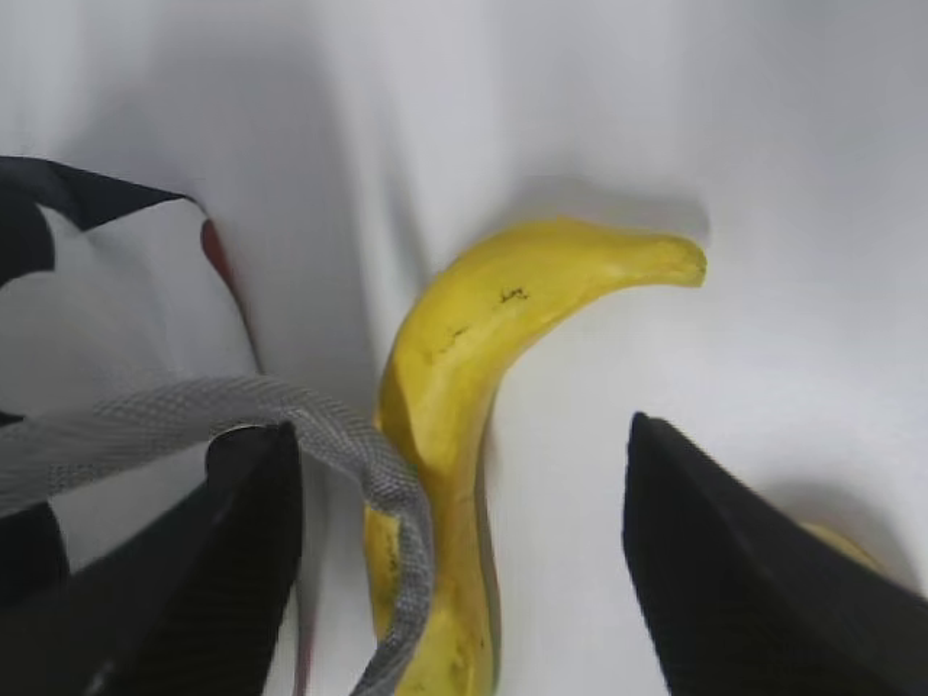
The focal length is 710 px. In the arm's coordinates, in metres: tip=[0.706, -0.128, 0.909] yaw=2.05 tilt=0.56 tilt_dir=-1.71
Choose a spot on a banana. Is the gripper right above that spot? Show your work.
Banana: pixel (486, 341)
Spot straight below the gripper: (621, 361)
Offset right in the image: about -0.034 m
Offset up in the image: about 0.009 m
Image right, in the arm's axes = (cos(yaw), sin(yaw)) = (cos(2.05), sin(2.05)) = (-0.461, 0.887)
Image up, in the arm's axes = (-sin(yaw), cos(yaw)) = (-0.887, -0.461)
Move = offset right * image right + offset up * image up = -0.034 * (-0.461, 0.887) + 0.009 * (-0.887, -0.461) = (0.008, -0.034) m
Goal = tip + move = (0.706, -0.128) + (0.008, -0.034) = (0.714, -0.162) m
Distance to move = sqrt(0.008^2 + (-0.034)^2) = 0.035 m
Lined up (within 0.02 m)? 0.035 >= 0.02, so no
